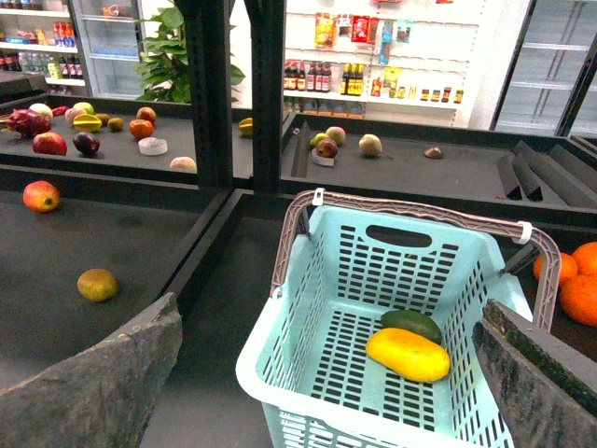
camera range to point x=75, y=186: 99.8 cm
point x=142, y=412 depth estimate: 8.3 cm
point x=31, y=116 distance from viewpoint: 141.6 cm
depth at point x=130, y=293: 70.6 cm
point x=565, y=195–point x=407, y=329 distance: 91.6 cm
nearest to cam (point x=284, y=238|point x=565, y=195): point x=284, y=238
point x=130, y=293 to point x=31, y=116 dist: 114.4 cm
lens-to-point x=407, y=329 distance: 58.9 cm
